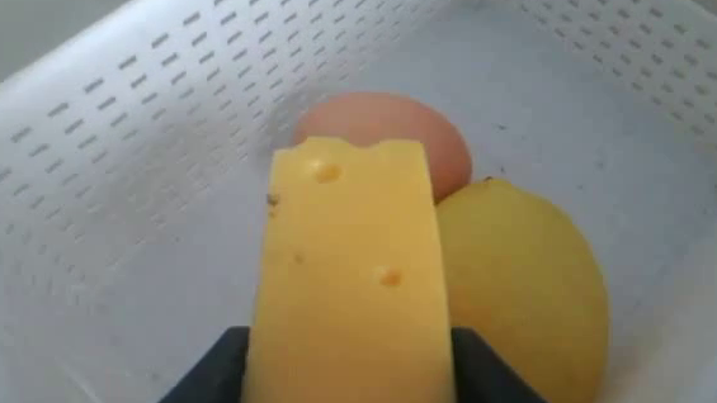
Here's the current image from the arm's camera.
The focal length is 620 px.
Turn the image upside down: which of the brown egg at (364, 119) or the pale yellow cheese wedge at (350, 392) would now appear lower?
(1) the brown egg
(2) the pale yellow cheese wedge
1
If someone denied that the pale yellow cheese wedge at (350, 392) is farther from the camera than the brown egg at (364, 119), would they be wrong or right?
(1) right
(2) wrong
1
